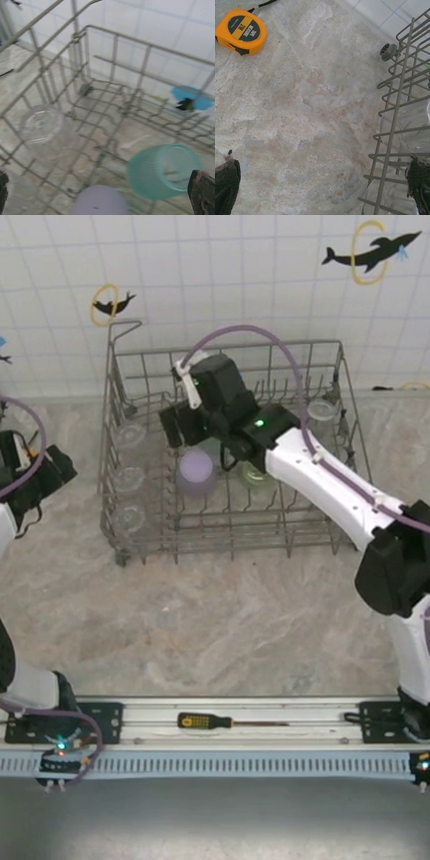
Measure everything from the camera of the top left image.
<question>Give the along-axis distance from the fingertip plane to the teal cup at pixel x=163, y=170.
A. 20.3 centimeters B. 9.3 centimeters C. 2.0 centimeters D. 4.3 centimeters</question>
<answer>B. 9.3 centimeters</answer>
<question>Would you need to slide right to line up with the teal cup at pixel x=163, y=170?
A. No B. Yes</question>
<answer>B. Yes</answer>
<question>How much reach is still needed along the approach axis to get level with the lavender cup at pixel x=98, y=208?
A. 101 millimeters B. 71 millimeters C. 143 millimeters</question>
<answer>B. 71 millimeters</answer>
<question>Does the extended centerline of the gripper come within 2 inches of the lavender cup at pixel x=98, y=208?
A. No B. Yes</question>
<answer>A. No</answer>
